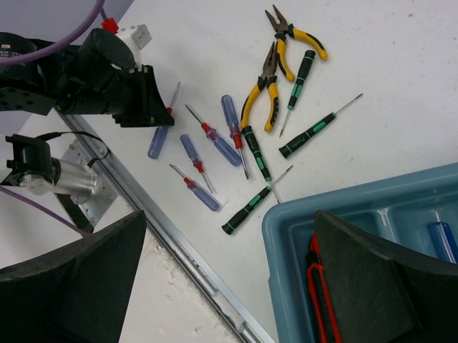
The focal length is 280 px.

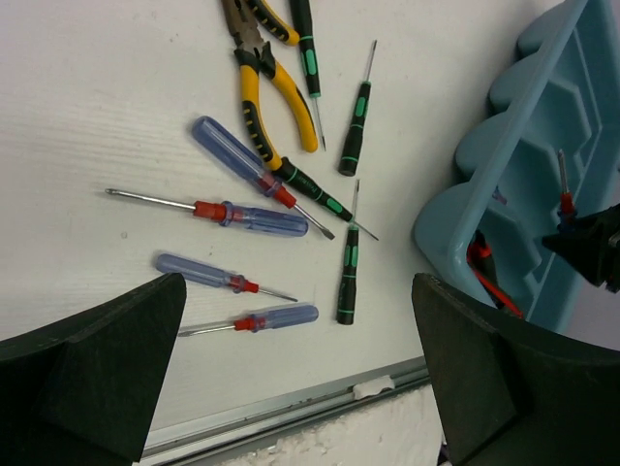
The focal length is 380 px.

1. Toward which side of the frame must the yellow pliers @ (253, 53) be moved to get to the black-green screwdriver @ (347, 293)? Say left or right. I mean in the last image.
right
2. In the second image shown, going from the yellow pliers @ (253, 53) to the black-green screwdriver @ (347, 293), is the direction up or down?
down
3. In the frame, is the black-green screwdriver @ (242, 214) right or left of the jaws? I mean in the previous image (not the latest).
right
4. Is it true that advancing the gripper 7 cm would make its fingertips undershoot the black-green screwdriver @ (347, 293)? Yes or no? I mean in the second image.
yes
